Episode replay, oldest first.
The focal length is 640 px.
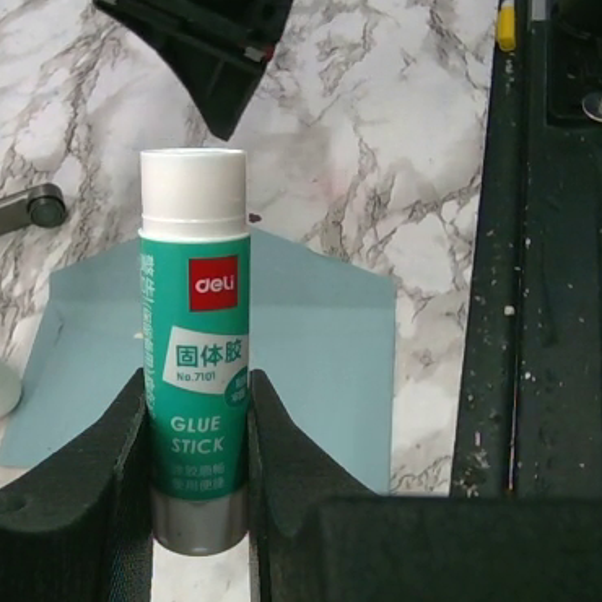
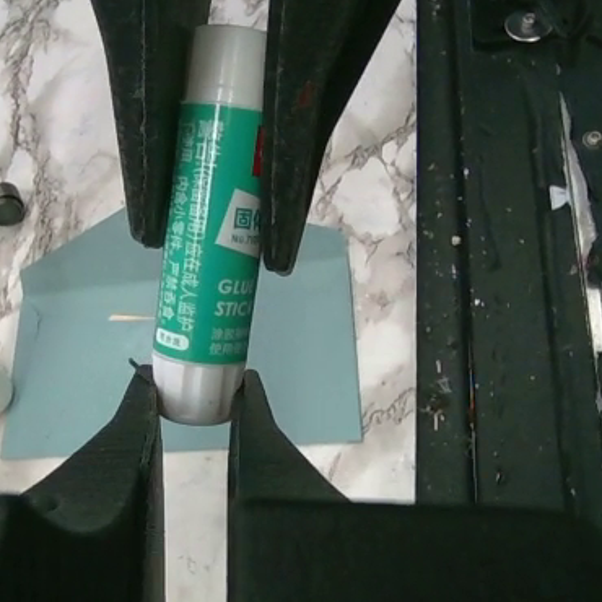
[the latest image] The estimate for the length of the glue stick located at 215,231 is 7.4 centimeters.
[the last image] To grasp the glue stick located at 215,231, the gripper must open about 1.7 centimeters.
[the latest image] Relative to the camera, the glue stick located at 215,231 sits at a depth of 11.5 centimeters.
